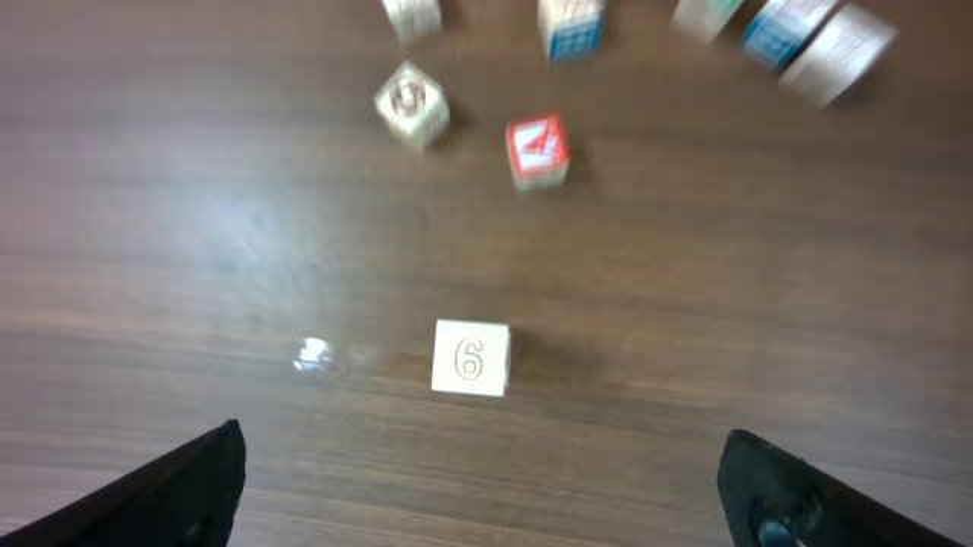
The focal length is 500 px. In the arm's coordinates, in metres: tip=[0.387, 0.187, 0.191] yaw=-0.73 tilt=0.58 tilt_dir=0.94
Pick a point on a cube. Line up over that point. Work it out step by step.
Cube: at (472, 357)
Going straight down, the gripper lands at: (499, 396)
Offset right in the image ≈ -0.011 m
Offset up in the image ≈ 0.015 m
Image right, in the arm's axes = (cos(yaw), sin(yaw)) = (cos(-0.73), sin(-0.73)) = (0.745, -0.667)
Image up, in the arm's axes = (-sin(yaw), cos(yaw)) = (0.667, 0.745)
Move = offset right · image right + offset up · image up = -0.011 · (0.745, -0.667) + 0.015 · (0.667, 0.745) = (0.002, 0.019) m
Target = tip + move = (0.387, 0.187) + (0.002, 0.019) = (0.389, 0.206) m
Length of the move = √(0.002² + 0.019²) = 0.019 m
Lined up before moving (within 0.02 m)? 0.019 < 0.02, so yes
